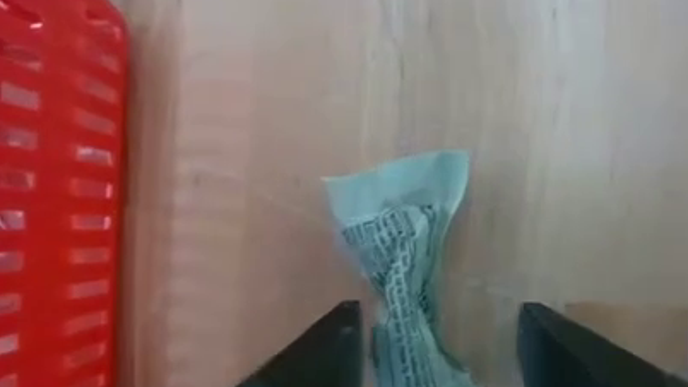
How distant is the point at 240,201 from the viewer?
126mm

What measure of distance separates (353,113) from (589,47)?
0.161 ft

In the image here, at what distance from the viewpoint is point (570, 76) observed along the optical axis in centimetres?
10.7

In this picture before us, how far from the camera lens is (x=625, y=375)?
0.07 m

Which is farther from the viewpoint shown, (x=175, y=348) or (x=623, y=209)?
(x=175, y=348)

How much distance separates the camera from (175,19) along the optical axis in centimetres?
13.4

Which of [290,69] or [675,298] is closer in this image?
[675,298]

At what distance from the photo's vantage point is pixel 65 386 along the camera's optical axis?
0.368ft

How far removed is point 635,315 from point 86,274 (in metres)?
0.11

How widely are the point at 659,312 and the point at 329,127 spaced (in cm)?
7.6

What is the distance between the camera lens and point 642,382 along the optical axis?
67 millimetres

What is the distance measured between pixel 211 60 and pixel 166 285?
0.05 metres

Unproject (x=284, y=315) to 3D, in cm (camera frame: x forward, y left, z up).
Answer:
(12.1, 1.3, -2.7)

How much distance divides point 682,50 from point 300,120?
0.254 ft

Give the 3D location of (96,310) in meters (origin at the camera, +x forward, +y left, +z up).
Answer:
(0.122, 0.053, -0.025)

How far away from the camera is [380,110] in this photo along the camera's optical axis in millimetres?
118

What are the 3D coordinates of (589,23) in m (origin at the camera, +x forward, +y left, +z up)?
(0.107, -0.048, 0.033)

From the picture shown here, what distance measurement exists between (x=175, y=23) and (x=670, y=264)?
0.12 meters

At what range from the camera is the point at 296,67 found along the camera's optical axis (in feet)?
0.41

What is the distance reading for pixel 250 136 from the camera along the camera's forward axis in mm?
126

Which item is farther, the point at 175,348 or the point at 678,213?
the point at 175,348
